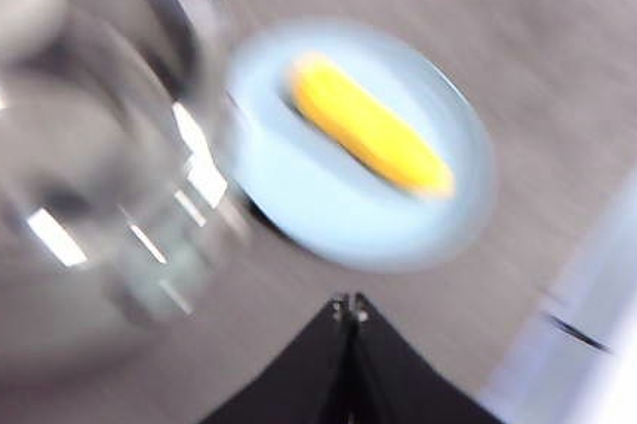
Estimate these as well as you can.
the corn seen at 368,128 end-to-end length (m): 0.151
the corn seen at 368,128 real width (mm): 45
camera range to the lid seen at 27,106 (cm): 43.9
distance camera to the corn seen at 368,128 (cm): 49.1
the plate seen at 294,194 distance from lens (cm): 47.8
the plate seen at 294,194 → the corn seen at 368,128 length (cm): 7.3
